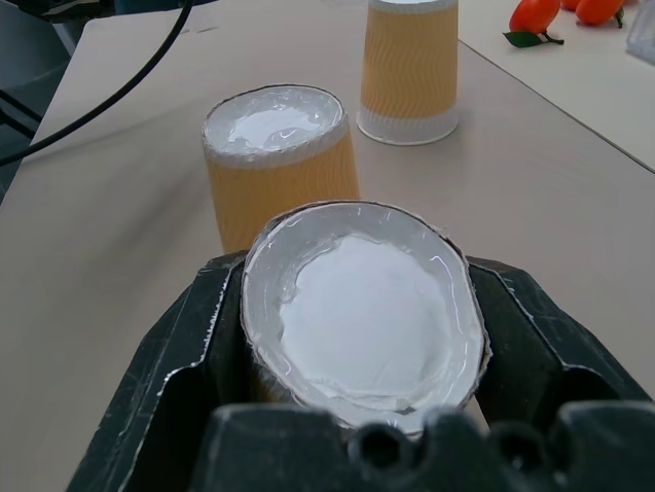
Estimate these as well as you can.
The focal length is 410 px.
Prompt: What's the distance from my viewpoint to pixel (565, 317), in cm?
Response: 6.5 cm

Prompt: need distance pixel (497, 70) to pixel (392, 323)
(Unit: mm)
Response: 383 mm

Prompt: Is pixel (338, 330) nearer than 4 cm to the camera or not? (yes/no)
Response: no

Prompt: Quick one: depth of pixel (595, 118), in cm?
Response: 30.7 cm

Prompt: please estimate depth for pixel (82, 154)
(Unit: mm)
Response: 306 mm

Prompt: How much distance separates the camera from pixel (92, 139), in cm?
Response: 32.1 cm

